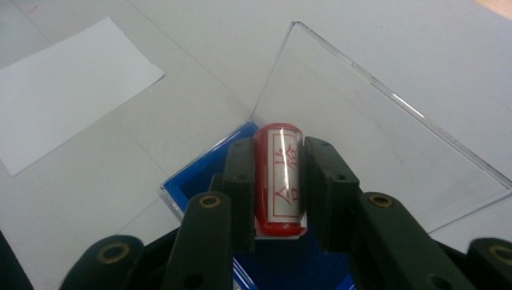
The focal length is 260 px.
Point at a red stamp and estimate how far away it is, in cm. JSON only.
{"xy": [278, 178], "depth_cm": 9.0}
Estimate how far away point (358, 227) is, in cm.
7.1
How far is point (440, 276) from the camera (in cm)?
4.7
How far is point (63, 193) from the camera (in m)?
0.20
